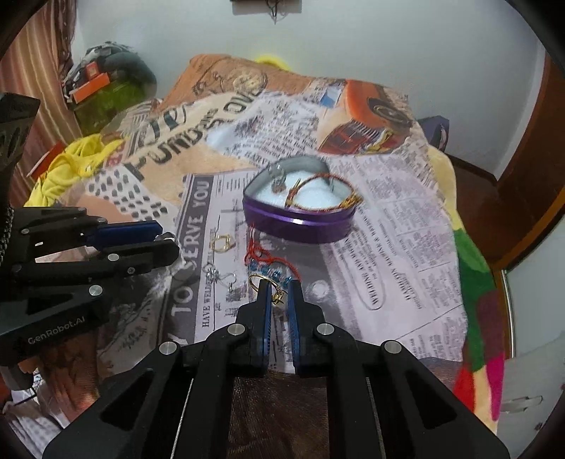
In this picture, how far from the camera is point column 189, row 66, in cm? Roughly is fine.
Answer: 52
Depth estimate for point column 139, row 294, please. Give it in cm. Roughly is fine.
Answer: 14
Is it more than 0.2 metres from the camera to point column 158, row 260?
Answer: Nope.
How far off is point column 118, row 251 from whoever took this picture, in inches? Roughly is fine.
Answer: 4
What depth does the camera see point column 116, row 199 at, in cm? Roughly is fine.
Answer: 19
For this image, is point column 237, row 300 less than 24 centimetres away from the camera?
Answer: Yep.
